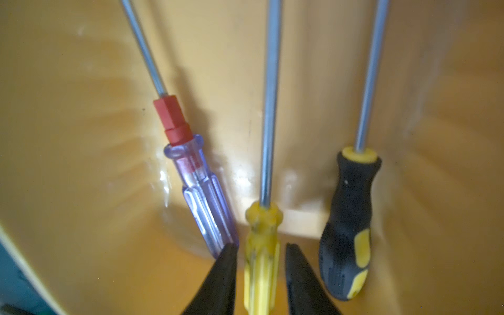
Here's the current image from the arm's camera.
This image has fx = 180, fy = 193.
Would pushing the yellow-handled screwdriver near (345, 240) toward the gripper mean moving it leftward in the camera's view? -> yes
For 'the gripper does not have the yellow-handled screwdriver near (345, 240) on its ___ side' to be inaccurate in the camera view, which word goes in the blank, left or right? -> right
